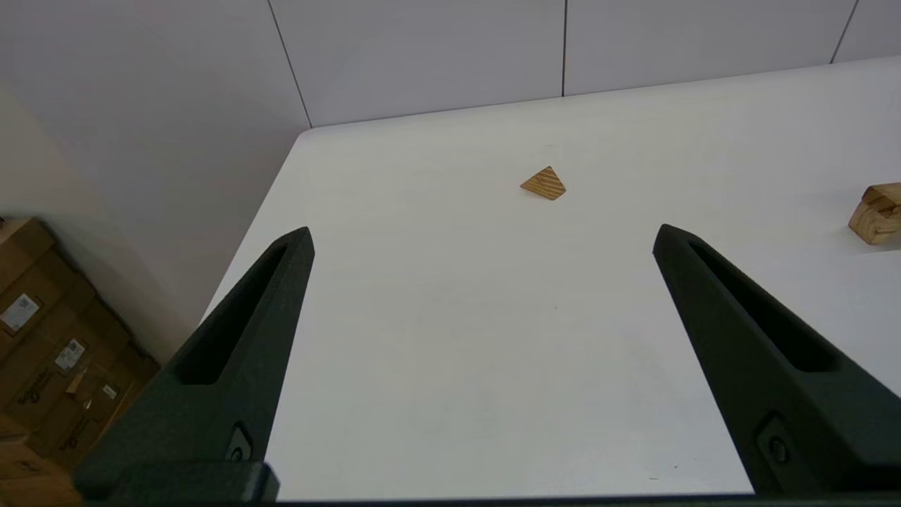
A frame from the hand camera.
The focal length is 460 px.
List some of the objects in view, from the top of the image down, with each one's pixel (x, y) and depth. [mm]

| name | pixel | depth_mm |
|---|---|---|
| wooden triangle block | [545, 183] | 521 |
| brown cardboard box | [22, 241] | 856 |
| brown cardboard box | [48, 336] | 906 |
| brown cardboard box | [94, 341] | 1029 |

